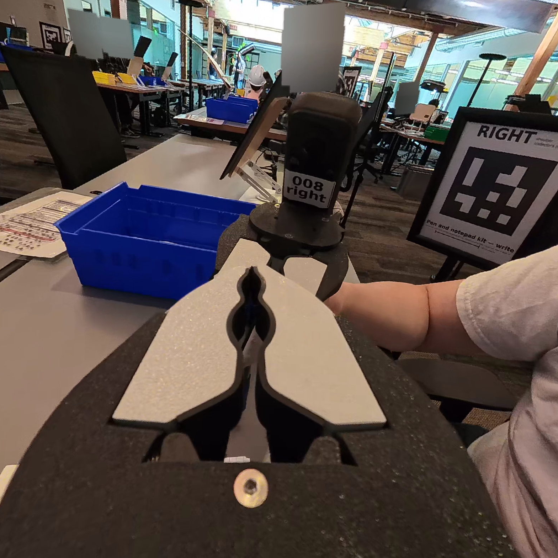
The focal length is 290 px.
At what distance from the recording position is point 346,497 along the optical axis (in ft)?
0.159

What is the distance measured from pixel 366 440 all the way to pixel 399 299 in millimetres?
364

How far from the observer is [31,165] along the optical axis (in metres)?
2.657

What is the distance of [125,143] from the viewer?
12.826 ft

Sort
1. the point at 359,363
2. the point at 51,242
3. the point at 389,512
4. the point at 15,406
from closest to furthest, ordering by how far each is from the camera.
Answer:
the point at 389,512 → the point at 359,363 → the point at 15,406 → the point at 51,242

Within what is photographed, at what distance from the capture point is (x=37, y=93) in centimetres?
88.4

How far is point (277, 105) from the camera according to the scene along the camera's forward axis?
0.810 meters

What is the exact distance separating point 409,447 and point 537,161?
752 millimetres

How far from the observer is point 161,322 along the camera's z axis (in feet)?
0.289

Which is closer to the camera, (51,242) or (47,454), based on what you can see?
(47,454)

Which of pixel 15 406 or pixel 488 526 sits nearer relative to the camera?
pixel 488 526

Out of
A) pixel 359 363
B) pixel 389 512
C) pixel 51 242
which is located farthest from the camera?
pixel 51 242

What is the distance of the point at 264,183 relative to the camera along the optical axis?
1.115 metres

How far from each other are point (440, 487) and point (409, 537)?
0.015 meters

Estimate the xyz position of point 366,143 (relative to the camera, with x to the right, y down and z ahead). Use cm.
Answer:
(87.7, -138.3, 308.8)

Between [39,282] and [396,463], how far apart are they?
19.96 inches

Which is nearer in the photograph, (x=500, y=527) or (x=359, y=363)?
(x=500, y=527)

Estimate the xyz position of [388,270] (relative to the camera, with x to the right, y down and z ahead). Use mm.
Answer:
(816, -61, 2275)

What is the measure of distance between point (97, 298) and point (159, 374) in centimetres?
39.8

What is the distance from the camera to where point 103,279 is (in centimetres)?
40.0

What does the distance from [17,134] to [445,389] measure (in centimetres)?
506.2

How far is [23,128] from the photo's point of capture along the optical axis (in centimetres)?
369.4

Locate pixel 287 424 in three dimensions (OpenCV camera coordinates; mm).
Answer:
(2, 36, 69)
